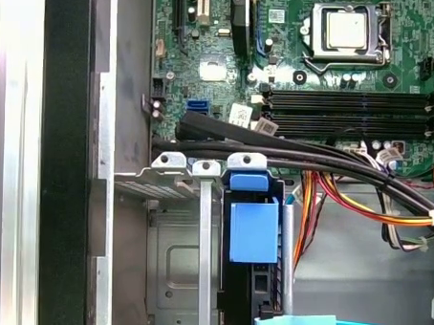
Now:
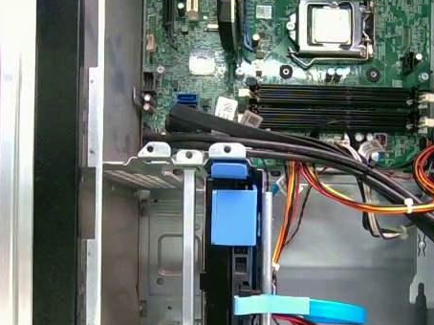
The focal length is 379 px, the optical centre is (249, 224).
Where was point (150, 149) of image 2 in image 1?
[164, 159]
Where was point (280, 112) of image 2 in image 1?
[294, 119]
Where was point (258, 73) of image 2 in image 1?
[271, 79]
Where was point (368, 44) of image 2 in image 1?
[384, 49]
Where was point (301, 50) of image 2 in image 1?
[315, 55]
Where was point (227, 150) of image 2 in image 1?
[246, 160]
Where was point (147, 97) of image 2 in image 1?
[156, 104]
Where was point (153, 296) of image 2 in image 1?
[161, 310]
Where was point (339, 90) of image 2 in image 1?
[355, 96]
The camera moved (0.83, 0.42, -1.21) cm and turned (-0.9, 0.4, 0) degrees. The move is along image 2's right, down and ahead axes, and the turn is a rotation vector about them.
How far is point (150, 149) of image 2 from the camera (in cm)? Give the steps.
Match in image 1: (164, 159)
Lens distortion: small
Corrected for the turn = (164, 159) rotated by (0.9, -0.4, 0) degrees = (161, 153)
Shift in x = 161 - 150 = 11 px
Pixels from centre = 161 - 249 = -88 px
Depth = (focal length × move right - pixels from centre × move ahead) / shift = (379 × 0.83 - (-88) × (-1.21)) / 11 = (314.57 - 106.48) / 11 = 208.09 / 11 = 18.9 cm
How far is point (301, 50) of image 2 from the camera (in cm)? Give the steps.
Match in image 1: (315, 55)
Lens distortion: small
Corrected for the turn = (315, 55) rotated by (0.9, -0.4, 0) degrees = (313, 48)
Shift in x = 313 - 301 = 12 px
Pixels from centre = 313 - 249 = 64 px
Depth = (focal length × move right - pixels from centre × move ahead) / shift = (379 × 0.83 - 64 × (-1.21)) / 12 = (314.57 - (-77.44)) / 12 = 392.01 / 12 = 32.7 cm
